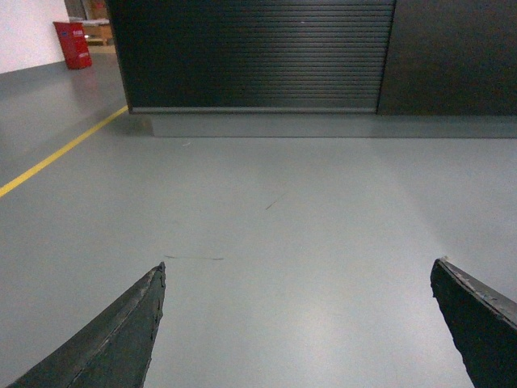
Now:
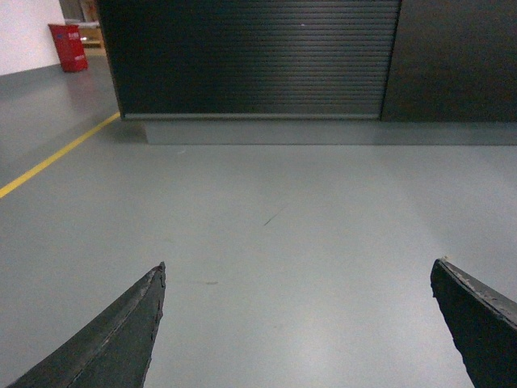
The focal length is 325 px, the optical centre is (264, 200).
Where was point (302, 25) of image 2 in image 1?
[302, 22]
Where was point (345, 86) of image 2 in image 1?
[343, 81]
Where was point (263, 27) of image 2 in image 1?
[264, 24]
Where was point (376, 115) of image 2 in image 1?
[373, 109]
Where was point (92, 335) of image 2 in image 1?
on the gripper
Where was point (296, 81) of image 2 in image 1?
[296, 76]
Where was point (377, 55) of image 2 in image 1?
[373, 51]
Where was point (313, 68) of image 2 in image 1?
[312, 64]
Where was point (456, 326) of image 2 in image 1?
on the gripper
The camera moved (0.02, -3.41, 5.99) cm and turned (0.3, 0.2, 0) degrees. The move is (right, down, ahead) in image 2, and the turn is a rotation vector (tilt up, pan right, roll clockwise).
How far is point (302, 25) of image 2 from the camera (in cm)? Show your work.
Same point in image 1: (302, 22)
Lens distortion: small
Corrected for the turn = (302, 22) rotated by (-0.3, -0.2, 0) degrees = (301, 24)
Shift in x = 301 - 302 = -1 px, too small to triangulate
Estimated depth ≈ 143.2 cm
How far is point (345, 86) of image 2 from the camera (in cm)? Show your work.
Same point in image 1: (343, 81)
Lens distortion: small
Corrected for the turn = (343, 81) rotated by (-0.3, -0.2, 0) degrees = (342, 83)
Shift in x = 342 - 345 = -3 px, too small to triangulate
Estimated depth ≈ 154.9 cm
